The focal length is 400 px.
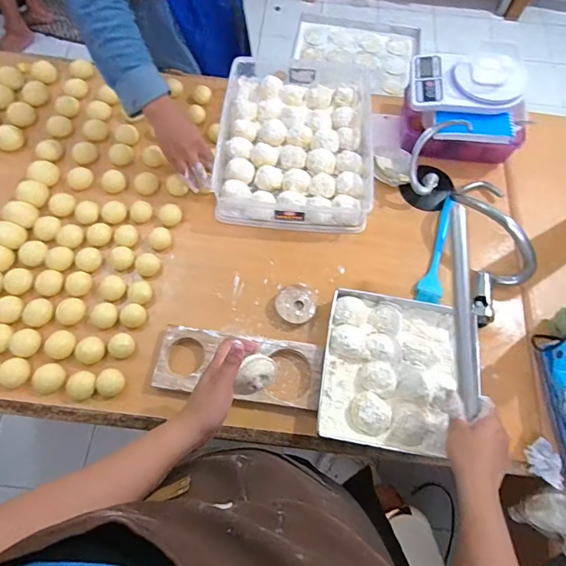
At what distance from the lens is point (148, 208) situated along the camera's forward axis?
719 mm

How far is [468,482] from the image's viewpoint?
0.455 meters

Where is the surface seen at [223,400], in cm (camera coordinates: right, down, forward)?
(-6.5, 12.8, 43.7)

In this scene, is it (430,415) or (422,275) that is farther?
(422,275)

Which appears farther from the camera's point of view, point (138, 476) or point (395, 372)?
point (395, 372)

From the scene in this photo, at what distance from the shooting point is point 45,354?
62.1cm

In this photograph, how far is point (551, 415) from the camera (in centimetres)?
59.9

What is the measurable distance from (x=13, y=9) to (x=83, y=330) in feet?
6.371

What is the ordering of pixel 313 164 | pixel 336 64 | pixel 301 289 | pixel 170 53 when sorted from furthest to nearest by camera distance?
pixel 336 64 → pixel 170 53 → pixel 313 164 → pixel 301 289

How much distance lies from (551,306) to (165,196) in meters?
0.723

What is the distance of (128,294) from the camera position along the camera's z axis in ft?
2.182

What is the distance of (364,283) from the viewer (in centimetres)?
70.1

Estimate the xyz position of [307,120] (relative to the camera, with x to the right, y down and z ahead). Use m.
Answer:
(0.050, -0.331, 0.805)

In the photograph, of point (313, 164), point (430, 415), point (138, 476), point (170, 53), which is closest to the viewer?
point (138, 476)

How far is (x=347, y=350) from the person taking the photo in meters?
0.616

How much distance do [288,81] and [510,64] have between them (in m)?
0.416

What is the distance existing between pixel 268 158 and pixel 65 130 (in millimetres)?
421

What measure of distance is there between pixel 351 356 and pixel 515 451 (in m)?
0.273

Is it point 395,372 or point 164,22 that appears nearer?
point 395,372

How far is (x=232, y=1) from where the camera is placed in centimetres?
86.2

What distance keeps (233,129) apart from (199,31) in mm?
268

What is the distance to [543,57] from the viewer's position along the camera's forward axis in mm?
1920

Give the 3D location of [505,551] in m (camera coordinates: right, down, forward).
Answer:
(0.226, 0.272, 0.404)
